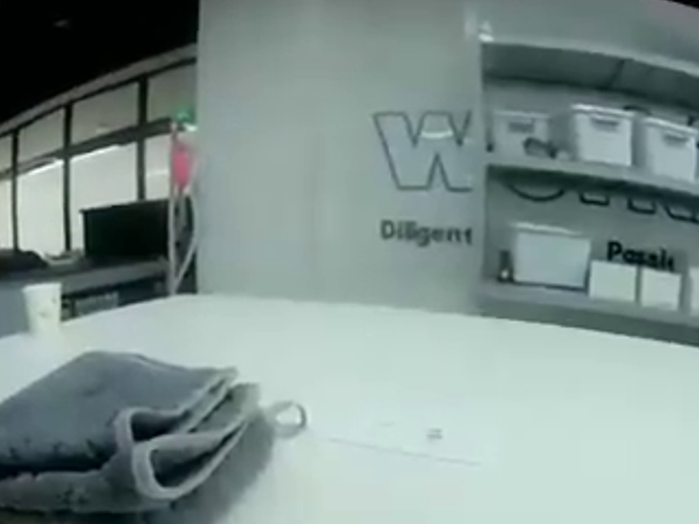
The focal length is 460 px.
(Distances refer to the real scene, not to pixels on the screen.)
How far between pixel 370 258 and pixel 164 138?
216.8cm

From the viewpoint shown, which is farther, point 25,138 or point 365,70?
point 25,138

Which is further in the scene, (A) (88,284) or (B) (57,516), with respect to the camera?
(A) (88,284)

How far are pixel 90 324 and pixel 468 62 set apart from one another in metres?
2.460

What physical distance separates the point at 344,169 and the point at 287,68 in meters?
0.741

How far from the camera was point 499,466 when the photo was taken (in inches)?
11.46

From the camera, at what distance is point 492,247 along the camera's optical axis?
2.476 m

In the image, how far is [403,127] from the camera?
2614 mm

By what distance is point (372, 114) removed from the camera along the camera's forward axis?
265.3cm

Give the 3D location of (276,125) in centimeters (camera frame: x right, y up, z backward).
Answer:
(-42.0, 85.7, -277.3)

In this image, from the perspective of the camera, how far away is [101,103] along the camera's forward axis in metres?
3.824

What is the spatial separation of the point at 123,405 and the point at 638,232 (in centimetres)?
267.4

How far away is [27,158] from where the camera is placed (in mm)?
4182

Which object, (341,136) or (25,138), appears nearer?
(341,136)

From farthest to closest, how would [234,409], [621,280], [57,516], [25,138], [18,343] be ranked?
[25,138], [621,280], [18,343], [234,409], [57,516]

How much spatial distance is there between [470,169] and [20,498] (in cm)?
258.4

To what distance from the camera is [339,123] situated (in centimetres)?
270.5

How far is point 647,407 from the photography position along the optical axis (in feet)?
1.352

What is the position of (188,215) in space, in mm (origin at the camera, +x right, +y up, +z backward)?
(-945, 307, -2674)

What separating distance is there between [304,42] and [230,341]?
8.300 feet

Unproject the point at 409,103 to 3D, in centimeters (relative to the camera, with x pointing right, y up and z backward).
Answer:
(36.7, 93.1, -259.3)

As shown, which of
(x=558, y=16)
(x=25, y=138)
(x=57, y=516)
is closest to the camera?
(x=57, y=516)

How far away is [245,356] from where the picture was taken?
0.544 m
